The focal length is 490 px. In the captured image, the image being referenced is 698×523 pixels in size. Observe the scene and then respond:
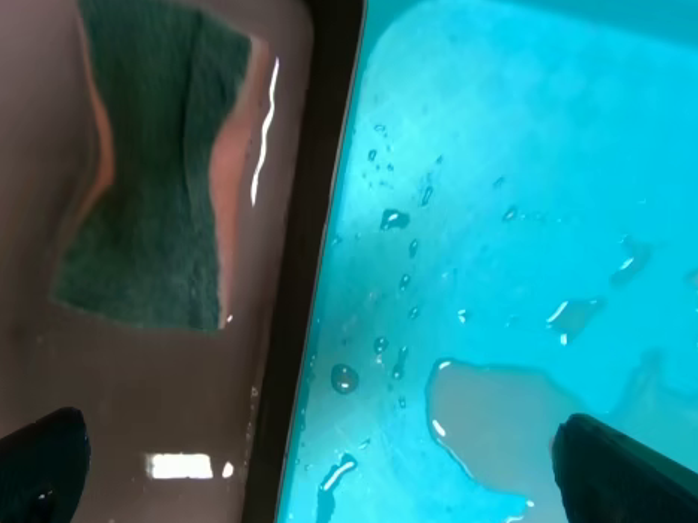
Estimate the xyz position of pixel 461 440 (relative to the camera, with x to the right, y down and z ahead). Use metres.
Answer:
(0.048, 0.076, 0.208)

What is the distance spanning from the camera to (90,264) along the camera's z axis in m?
0.141

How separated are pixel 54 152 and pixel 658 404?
0.877ft

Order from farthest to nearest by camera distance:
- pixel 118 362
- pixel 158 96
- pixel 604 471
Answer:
1. pixel 118 362
2. pixel 158 96
3. pixel 604 471

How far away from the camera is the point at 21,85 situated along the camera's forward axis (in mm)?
149

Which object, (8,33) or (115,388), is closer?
(8,33)

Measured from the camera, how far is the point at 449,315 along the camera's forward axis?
0.196 metres

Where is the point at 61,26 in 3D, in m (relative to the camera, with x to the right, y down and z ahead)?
(-0.091, -0.075, 0.148)

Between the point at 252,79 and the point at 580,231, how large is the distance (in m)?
0.141

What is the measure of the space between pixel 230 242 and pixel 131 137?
4.2 cm

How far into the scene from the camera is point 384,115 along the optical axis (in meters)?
0.175

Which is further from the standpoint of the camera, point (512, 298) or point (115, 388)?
point (512, 298)

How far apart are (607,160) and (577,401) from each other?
103mm

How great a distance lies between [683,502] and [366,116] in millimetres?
142

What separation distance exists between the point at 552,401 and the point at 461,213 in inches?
3.72

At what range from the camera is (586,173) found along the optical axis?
19.5cm

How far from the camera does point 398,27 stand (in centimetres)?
17.0

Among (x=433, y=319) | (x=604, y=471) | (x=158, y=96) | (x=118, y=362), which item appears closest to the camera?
(x=604, y=471)

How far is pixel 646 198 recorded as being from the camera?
0.202 meters

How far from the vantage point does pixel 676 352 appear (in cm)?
22.0

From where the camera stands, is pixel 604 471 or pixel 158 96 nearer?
pixel 604 471

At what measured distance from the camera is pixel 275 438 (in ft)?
0.625

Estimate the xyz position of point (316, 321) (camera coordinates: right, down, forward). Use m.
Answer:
(-0.012, 0.023, 0.185)
